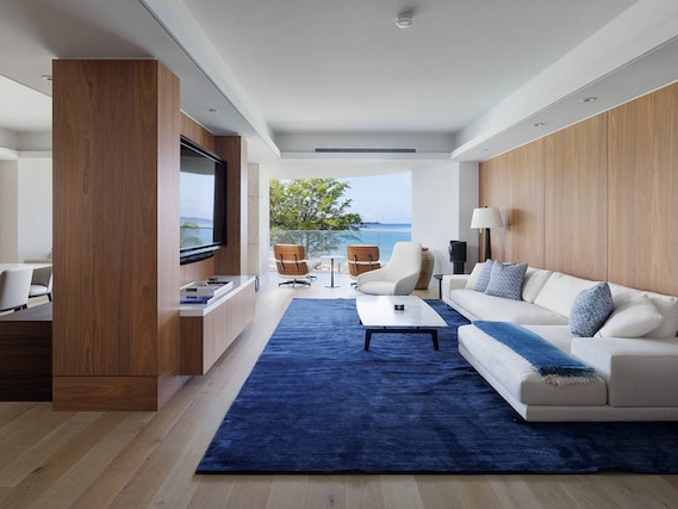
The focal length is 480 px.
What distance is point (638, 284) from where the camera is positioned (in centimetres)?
414

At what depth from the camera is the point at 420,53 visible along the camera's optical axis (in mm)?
4284

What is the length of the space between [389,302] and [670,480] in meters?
3.50

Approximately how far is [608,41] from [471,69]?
1.38 metres

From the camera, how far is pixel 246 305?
5227 millimetres

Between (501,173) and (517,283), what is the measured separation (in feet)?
7.73

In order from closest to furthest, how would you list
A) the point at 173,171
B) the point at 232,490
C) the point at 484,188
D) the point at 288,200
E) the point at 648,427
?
the point at 232,490, the point at 648,427, the point at 173,171, the point at 484,188, the point at 288,200

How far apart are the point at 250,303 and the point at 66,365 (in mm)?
2533

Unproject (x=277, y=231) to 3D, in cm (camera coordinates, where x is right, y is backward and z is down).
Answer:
(-143, -1110, -52)

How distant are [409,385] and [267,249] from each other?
7163mm

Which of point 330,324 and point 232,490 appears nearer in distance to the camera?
point 232,490

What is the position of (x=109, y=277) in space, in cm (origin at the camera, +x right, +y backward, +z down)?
(-151, -312, 15)

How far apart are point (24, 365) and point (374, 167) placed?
710 cm

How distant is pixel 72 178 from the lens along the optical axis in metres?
3.10

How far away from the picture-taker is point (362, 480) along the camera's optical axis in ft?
7.41

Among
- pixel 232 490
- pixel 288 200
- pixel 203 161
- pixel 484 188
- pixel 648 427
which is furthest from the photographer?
pixel 288 200

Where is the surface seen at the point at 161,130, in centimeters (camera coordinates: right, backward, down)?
(-118, -319, -83)

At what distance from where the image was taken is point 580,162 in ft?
16.6

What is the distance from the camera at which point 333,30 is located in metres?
3.76

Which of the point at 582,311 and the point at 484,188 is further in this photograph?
the point at 484,188

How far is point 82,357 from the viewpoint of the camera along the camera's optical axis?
10.2 feet

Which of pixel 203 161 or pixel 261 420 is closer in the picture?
pixel 261 420

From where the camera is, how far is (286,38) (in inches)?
155
